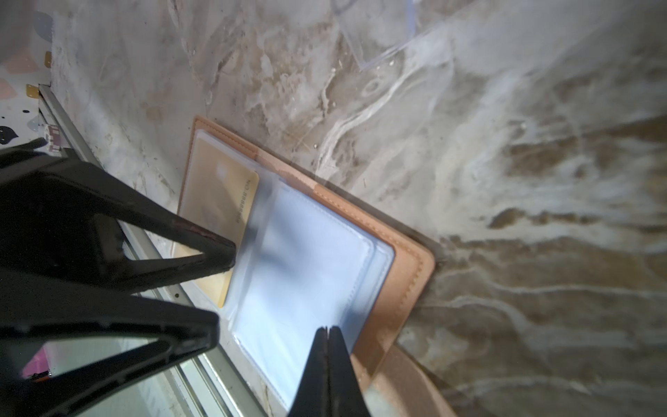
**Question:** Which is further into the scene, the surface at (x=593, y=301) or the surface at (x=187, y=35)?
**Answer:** the surface at (x=187, y=35)

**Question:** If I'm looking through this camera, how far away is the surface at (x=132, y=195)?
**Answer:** 10.7 centimeters

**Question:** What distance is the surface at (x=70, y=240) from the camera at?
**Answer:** 10.2 centimeters

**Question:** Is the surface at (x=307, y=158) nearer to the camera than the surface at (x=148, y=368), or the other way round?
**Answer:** the surface at (x=148, y=368)

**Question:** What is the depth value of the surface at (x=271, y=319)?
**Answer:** 12.6 centimeters

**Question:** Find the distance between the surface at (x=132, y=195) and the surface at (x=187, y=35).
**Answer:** 12.2 centimeters

